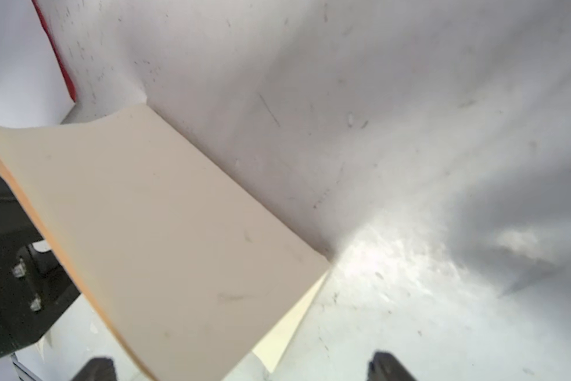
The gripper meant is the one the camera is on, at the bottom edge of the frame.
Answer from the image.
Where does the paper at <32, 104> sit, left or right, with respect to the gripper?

left

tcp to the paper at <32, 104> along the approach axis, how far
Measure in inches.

7.7

